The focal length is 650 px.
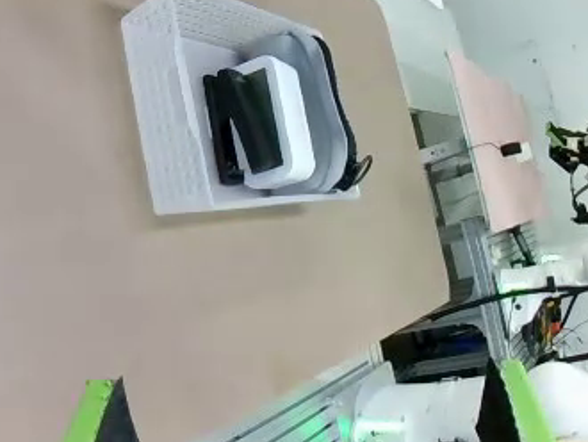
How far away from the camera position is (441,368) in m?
2.540

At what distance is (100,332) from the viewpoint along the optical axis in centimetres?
49.4

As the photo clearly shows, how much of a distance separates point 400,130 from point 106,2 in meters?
0.679

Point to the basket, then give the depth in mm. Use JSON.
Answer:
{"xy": [164, 118], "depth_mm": 554}

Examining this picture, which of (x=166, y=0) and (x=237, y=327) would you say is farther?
(x=237, y=327)

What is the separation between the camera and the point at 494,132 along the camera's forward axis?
2.198 m

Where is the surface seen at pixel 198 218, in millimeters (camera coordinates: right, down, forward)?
(-93, -2, 626)

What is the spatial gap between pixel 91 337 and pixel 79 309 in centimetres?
2.5

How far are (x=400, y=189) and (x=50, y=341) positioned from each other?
735mm

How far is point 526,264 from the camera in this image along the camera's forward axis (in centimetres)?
232.9

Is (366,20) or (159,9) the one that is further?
(366,20)

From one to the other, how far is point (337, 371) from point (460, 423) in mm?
221

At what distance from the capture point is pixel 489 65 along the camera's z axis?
3360mm

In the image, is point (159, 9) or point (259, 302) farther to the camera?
point (259, 302)

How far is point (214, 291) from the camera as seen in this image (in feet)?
2.054

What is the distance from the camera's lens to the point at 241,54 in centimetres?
74.2

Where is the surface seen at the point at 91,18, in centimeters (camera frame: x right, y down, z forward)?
(-18.4, -18.4, 55.0)

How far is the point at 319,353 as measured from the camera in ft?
2.512
